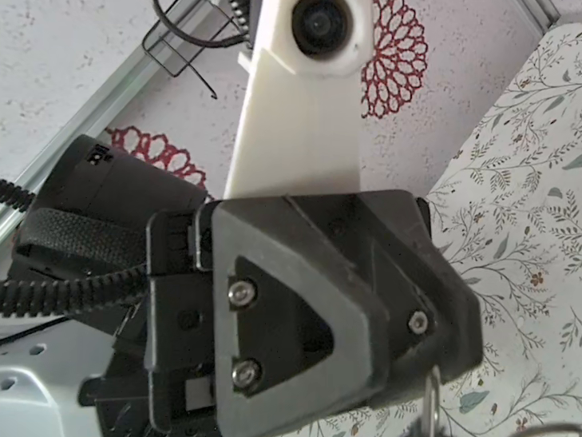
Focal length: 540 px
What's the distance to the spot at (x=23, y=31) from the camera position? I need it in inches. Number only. 25.3
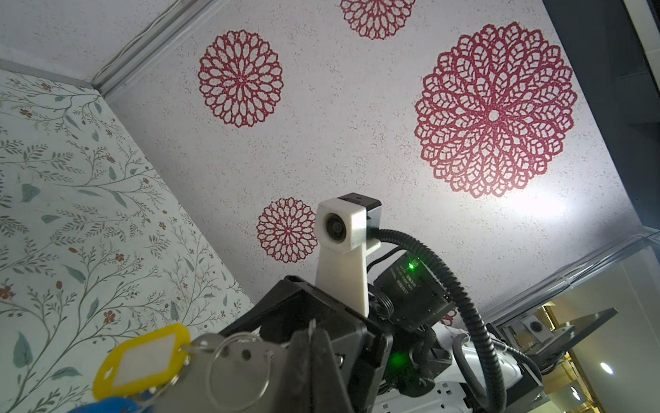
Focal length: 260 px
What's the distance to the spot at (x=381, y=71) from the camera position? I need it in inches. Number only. 24.7
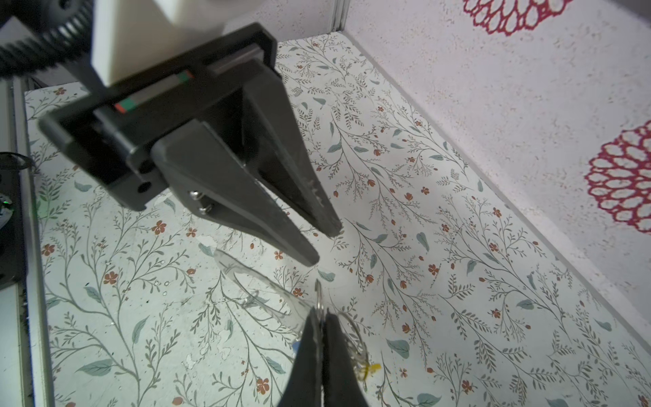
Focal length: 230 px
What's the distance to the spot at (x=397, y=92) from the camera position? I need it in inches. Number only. 22.6
